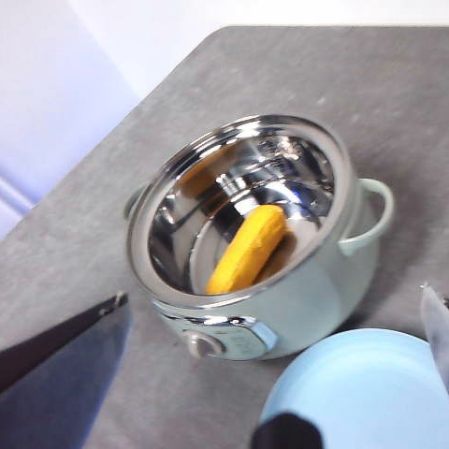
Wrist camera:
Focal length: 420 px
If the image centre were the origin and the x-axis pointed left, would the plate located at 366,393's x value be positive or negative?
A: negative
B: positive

A: negative

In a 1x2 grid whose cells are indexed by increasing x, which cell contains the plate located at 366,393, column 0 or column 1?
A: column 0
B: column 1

B: column 1

